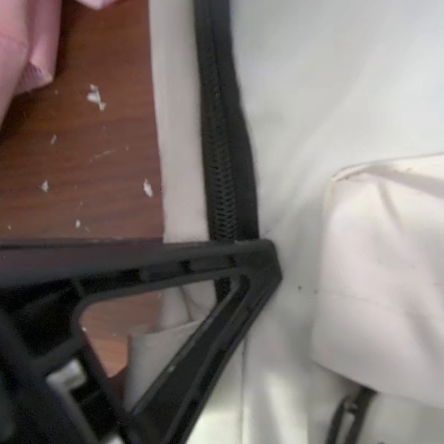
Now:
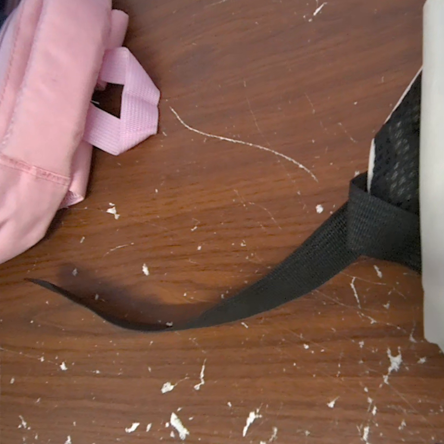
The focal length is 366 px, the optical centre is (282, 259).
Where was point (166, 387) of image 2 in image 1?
hidden
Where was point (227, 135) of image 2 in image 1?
out of view
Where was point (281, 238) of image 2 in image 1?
hidden
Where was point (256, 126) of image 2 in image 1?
out of view
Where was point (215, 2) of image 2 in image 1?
out of view
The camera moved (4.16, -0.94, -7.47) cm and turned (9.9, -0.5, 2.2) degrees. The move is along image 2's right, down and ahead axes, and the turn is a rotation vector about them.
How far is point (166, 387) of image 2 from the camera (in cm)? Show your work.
Same point in image 1: hidden, so can't triangulate
Depth by eye ≈ 25.1 cm
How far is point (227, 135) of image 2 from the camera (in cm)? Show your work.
Same point in image 1: out of view, so can't triangulate
Depth by eye ≈ 28.3 cm
